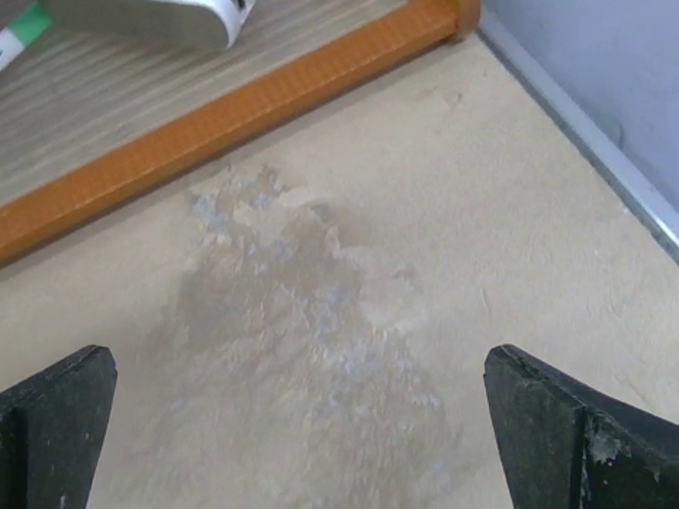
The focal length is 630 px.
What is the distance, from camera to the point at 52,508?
0.109m

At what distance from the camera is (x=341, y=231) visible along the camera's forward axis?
0.268 metres

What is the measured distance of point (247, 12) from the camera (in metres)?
0.301

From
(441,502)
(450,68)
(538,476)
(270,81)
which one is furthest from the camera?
(450,68)

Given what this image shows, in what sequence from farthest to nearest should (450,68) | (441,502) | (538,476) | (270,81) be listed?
(450,68)
(270,81)
(441,502)
(538,476)

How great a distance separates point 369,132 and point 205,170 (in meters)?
0.077

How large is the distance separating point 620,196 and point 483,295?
73 mm

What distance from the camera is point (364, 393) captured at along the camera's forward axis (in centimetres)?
23.5

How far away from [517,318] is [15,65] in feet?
0.919

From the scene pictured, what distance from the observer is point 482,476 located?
21.7 centimetres

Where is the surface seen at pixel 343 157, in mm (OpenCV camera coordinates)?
(1, -43, 286)

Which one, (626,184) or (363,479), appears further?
(626,184)

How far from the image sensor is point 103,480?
228 mm

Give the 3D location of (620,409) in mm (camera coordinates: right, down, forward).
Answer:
(46, 26, 105)

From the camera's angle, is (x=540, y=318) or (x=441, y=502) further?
(x=540, y=318)

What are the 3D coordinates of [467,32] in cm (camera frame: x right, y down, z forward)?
(5.9, -10.2, 29.9)

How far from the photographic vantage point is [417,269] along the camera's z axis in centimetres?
25.7

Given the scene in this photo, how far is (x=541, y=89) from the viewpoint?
31.6 centimetres

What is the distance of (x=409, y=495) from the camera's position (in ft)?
0.711

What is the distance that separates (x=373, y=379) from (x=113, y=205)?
140 mm

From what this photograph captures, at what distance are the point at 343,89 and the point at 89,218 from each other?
12.9 cm

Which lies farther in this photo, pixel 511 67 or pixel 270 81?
pixel 511 67

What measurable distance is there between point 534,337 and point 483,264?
0.115ft
